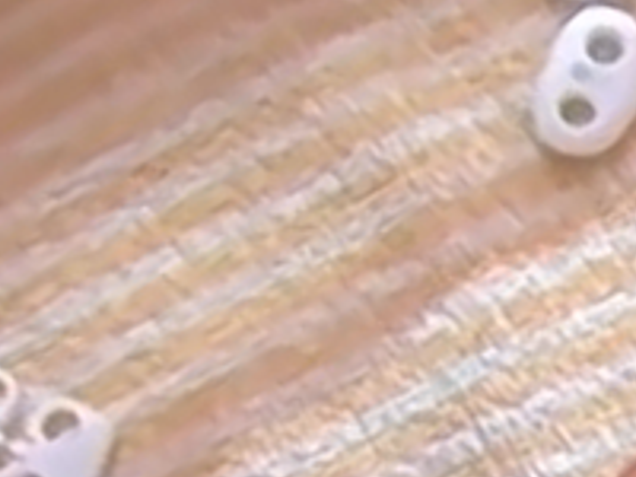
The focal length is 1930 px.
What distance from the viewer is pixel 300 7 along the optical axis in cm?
29.4

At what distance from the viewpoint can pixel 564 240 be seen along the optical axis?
0.932ft

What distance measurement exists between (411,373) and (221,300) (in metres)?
0.03

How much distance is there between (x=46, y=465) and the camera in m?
0.29

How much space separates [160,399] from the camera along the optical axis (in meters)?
0.29

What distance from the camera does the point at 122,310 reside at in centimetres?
29.0

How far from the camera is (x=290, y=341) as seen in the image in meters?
0.29

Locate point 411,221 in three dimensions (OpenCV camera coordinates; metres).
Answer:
(0.014, -0.003, 0.285)

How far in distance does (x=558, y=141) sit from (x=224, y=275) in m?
0.05

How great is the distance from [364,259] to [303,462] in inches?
1.22

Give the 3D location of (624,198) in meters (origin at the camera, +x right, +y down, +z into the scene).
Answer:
(0.045, -0.006, 0.284)

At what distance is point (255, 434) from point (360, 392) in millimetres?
16

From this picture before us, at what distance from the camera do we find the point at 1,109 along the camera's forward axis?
0.30m

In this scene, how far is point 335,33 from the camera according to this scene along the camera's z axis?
0.29 metres

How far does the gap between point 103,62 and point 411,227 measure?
5.4 centimetres

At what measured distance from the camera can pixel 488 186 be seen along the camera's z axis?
28.4 centimetres

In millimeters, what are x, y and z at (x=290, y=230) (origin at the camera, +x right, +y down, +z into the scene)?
(-4, -1, 290)
